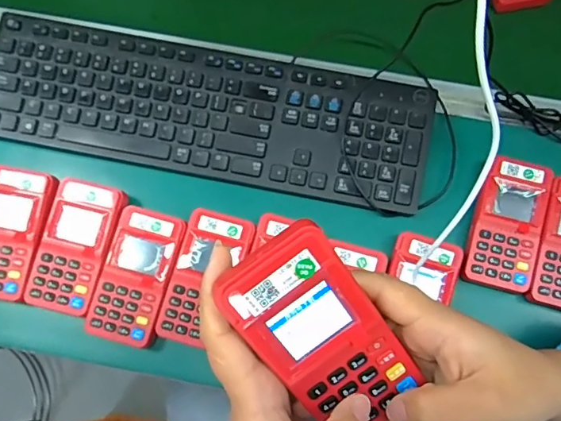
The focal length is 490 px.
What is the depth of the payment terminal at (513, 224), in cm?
44.2
